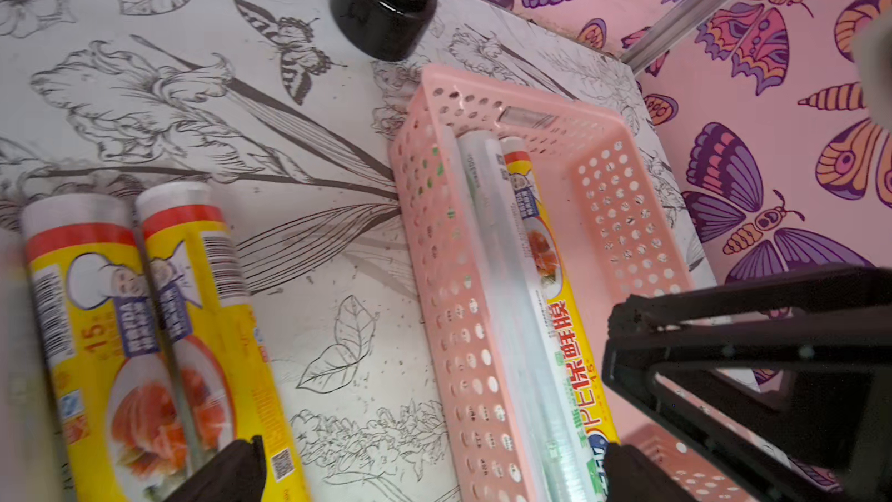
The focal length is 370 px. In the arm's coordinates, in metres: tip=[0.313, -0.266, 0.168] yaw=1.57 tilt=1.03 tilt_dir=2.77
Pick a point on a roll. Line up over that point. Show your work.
Roll: pixel (114, 391)
Spot straight below the gripper: (299, 455)
Error right in the image ≈ -0.087 m
Error up in the image ≈ 0.024 m
Image right, in the arm's axes = (cos(yaw), sin(yaw)) = (cos(1.57), sin(1.57)) = (0.001, 1.000)
Image up, in the arm's axes = (-sin(yaw), cos(yaw)) = (-1.000, 0.001)
Move = error right · image right + error up · image up = -0.087 · (0.001, 1.000) + 0.024 · (-1.000, 0.001) = (-0.024, -0.087) m
Target = tip + move = (0.313, -0.266) + (-0.024, -0.087) = (0.289, -0.353) m
Distance to move = √((-0.024)² + (-0.087)²) = 0.090 m
Lined up already (within 0.02 m)? 0.090 ≥ 0.02, so no
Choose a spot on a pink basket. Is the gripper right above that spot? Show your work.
Pink basket: pixel (621, 256)
Spot straight below the gripper: (299, 455)
Error right in the image ≈ 0.287 m
Error up in the image ≈ 0.167 m
Image right, in the arm's axes = (cos(yaw), sin(yaw)) = (cos(1.57), sin(1.57)) = (0.001, 1.000)
Image up, in the arm's axes = (-sin(yaw), cos(yaw)) = (-1.000, 0.001)
Move = error right · image right + error up · image up = 0.287 · (0.001, 1.000) + 0.167 · (-1.000, 0.001) = (-0.167, 0.287) m
Target = tip + move = (0.313, -0.266) + (-0.167, 0.287) = (0.146, 0.021) m
Distance to move = √((-0.167)² + 0.287²) = 0.332 m
Lined up (within 0.02 m)? 0.332 ≥ 0.02, so no
